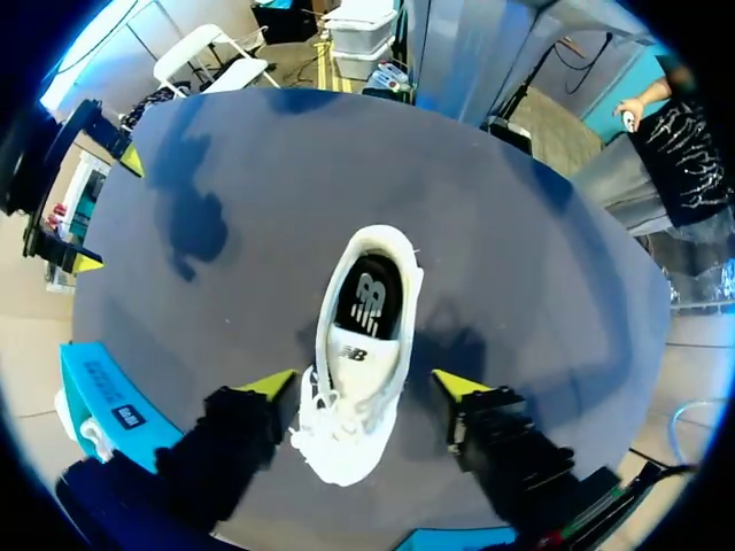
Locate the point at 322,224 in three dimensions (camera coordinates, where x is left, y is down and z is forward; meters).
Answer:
(0.054, -0.070, 0.292)

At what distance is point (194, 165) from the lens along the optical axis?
31.8 cm

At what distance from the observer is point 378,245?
17.2cm

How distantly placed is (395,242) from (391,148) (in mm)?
206

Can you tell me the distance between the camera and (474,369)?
264 millimetres

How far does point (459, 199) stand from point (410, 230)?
0.082 meters

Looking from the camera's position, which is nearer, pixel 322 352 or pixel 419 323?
pixel 322 352

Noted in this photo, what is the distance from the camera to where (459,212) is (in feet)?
0.937

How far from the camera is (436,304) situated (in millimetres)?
275

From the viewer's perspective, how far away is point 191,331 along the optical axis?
0.285 metres

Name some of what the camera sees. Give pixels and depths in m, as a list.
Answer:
- shoe (358,380): 0.180 m
- black insole (370,301): 0.236 m

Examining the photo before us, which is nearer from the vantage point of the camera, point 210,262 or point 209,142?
point 210,262

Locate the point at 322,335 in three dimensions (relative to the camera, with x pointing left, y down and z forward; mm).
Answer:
(35, 44, 190)

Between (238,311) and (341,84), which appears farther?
(341,84)

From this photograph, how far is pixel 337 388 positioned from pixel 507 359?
22.0cm

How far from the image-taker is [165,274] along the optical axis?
298 millimetres

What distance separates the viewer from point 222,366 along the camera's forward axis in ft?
0.911
